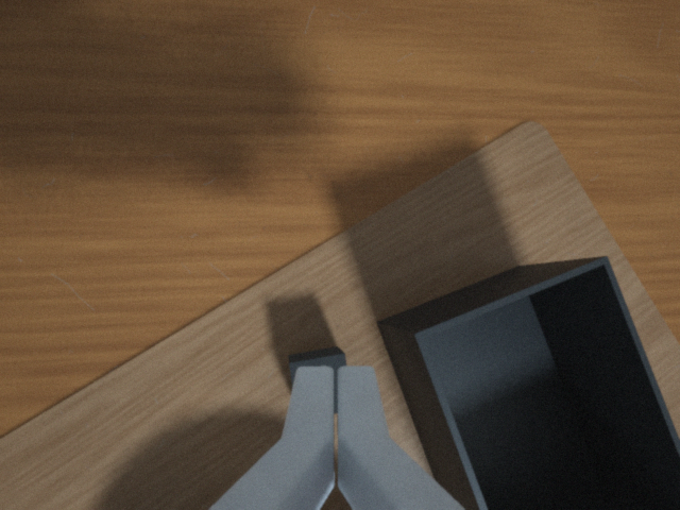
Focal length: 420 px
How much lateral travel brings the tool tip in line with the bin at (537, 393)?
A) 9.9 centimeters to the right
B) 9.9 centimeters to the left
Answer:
A
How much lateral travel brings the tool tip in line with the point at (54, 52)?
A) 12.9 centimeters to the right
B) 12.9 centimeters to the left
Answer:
B
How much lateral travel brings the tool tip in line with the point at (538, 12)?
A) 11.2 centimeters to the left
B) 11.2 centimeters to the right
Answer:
B
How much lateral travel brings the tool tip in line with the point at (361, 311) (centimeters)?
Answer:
1.3 centimeters to the right
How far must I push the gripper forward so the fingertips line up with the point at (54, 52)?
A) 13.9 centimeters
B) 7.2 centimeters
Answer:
A
